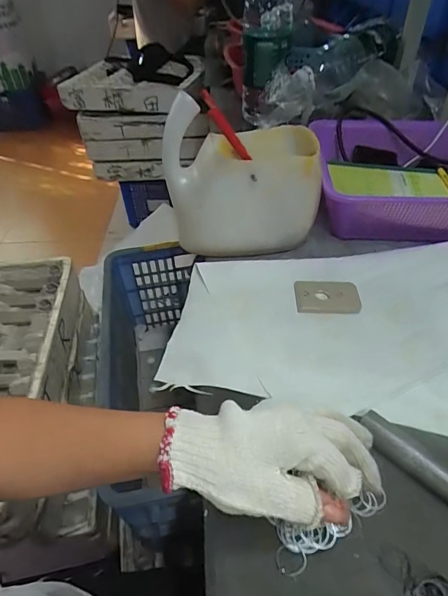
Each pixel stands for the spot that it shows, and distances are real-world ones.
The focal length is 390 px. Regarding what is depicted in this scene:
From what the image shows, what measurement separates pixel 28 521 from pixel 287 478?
1.290ft

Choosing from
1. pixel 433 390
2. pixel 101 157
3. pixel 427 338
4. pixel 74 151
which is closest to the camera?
pixel 433 390

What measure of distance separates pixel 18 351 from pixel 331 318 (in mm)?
506

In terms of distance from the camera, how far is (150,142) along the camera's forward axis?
1.495 meters

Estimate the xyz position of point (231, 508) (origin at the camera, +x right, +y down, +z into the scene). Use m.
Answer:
(0.005, 0.139, 0.255)

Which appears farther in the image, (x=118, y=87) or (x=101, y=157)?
(x=101, y=157)

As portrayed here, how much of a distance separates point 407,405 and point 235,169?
1.036 feet

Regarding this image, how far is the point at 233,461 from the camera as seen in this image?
252 millimetres

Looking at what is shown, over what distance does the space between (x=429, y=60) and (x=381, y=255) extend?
1.864ft

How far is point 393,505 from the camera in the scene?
0.320 meters

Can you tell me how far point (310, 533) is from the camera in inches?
11.97

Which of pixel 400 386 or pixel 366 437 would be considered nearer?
pixel 366 437

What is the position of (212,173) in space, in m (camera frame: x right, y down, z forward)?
(-0.014, -0.151, 0.469)

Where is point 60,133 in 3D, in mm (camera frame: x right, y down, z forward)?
(-1036, -1043, 2453)

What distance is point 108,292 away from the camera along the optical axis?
2.534 ft

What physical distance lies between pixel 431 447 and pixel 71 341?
1.969 feet

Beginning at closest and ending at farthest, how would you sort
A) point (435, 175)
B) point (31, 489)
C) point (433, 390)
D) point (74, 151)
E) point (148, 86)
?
1. point (31, 489)
2. point (433, 390)
3. point (435, 175)
4. point (148, 86)
5. point (74, 151)

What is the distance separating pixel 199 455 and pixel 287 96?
2.398 ft

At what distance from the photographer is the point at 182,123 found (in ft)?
1.481

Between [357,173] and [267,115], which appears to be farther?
[267,115]

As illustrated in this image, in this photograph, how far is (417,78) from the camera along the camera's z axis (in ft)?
2.437

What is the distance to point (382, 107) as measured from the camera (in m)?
0.805

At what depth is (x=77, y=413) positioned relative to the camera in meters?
0.306
